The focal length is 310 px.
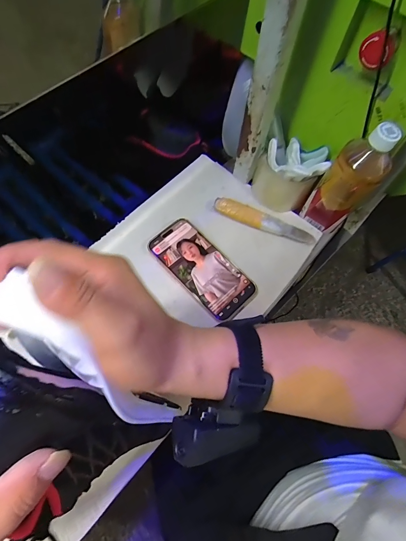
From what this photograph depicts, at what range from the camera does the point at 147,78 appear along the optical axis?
0.59 m

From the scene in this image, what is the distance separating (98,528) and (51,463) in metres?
1.05

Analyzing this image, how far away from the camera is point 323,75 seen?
0.43 m

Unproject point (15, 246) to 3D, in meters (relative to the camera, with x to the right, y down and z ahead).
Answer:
(-0.113, -0.015, 0.184)

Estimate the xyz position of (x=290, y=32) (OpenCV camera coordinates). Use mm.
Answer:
(91, -247, 318)

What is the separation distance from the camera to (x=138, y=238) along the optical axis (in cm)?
48.5

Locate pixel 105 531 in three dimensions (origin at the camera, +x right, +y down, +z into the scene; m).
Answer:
(-0.298, 0.795, 0.933)

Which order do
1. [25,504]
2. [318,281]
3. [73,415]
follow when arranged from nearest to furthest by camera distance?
[25,504] < [73,415] < [318,281]

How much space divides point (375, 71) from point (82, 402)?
0.45 m

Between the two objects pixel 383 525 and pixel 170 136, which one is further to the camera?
pixel 170 136

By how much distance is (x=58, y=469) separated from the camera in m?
0.17

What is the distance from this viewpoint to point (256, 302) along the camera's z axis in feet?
1.45

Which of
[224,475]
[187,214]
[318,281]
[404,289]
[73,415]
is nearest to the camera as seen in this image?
[73,415]

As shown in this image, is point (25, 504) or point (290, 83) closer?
point (25, 504)

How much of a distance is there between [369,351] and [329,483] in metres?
0.20

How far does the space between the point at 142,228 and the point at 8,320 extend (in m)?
0.34

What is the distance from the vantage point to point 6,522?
0.484ft

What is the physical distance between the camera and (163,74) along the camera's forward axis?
57.6 cm

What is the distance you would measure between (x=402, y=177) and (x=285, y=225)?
30.1 cm

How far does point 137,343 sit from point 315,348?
0.511 feet

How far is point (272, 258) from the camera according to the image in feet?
1.58

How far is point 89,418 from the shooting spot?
199 millimetres

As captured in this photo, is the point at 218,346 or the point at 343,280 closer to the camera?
the point at 218,346
